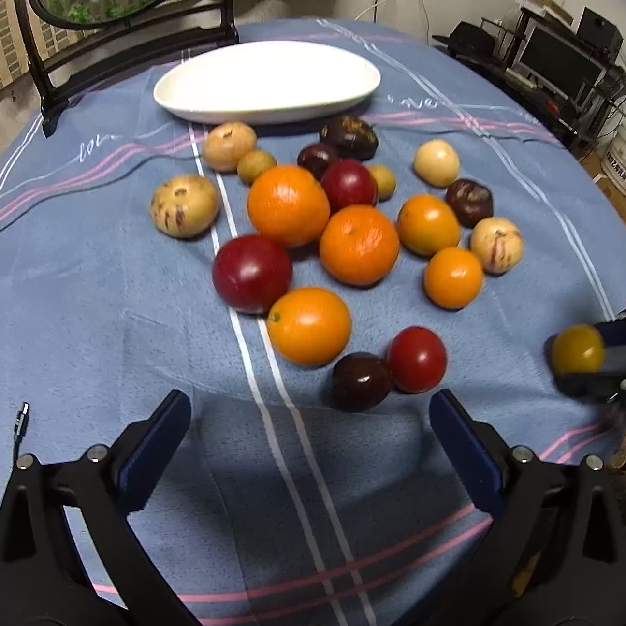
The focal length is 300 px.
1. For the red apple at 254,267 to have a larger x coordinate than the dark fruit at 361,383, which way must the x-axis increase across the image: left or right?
left
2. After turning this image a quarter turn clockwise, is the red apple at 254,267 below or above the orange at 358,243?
above
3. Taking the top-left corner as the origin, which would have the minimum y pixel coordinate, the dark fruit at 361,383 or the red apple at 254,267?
the red apple
